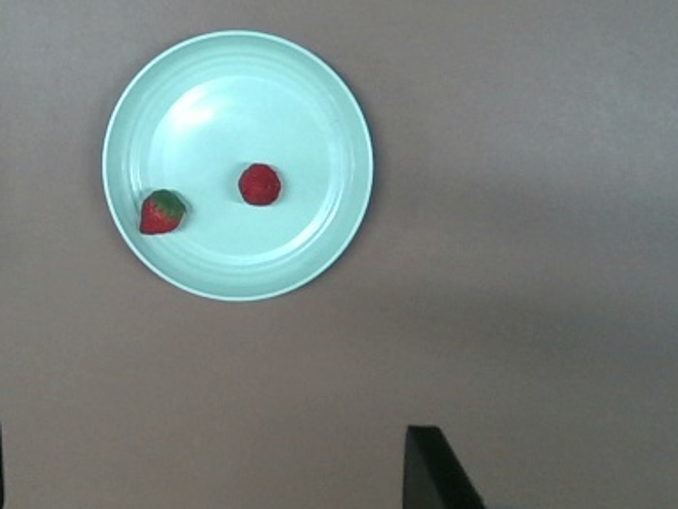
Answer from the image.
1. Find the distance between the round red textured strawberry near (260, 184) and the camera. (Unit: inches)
approx. 19.8 in
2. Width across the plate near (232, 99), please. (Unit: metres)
approx. 0.198 m
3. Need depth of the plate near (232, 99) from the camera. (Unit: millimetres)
approx. 514 mm
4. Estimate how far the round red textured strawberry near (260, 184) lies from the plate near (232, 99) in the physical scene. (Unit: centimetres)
approx. 6.8 cm
